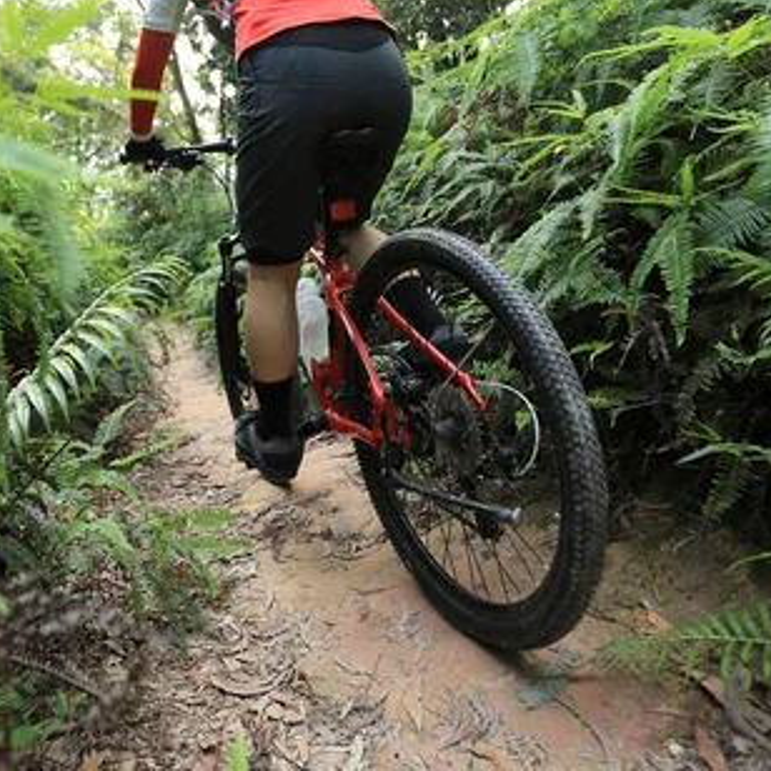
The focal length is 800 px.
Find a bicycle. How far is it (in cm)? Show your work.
Location: (446, 421)
Edges: (226, 141), (576, 622)
Apparent size = √((576 - 226)² + (622 - 141)²) = 595 px
Physical size ≈ 129.8 cm
Distance from the camera = focal length · physical size / apparent size = 800 · 129.8 / 595 = 174.5 cm
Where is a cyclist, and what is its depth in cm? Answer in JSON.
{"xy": [281, 126], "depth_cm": 168.2}
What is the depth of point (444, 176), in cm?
255.7
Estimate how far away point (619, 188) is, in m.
1.785
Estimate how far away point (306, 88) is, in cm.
168.1
